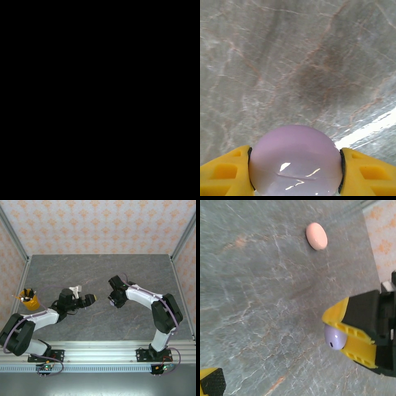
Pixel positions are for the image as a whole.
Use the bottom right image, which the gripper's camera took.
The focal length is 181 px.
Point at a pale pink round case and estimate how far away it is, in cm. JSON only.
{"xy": [316, 235], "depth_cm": 31.8}
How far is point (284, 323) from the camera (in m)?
0.237
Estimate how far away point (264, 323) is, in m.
0.212
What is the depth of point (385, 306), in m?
0.193
